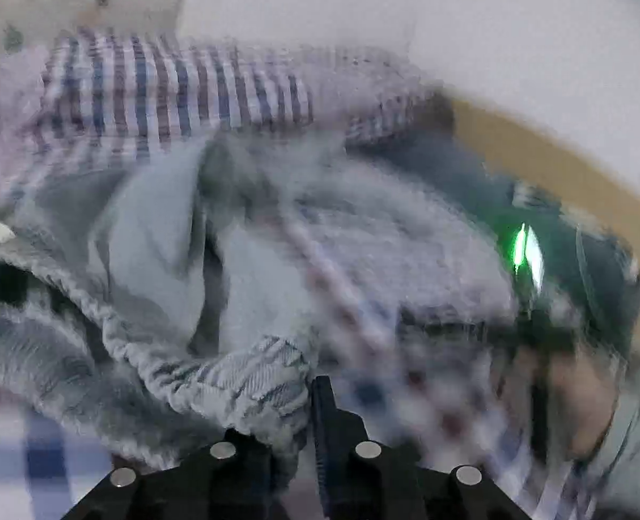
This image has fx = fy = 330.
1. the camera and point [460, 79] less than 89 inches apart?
Yes.
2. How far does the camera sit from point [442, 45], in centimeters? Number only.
123
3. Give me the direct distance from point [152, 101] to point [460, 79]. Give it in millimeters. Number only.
1244
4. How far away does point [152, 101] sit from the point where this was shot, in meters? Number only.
0.51
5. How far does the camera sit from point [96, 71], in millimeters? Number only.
439
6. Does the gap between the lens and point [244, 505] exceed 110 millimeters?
No.
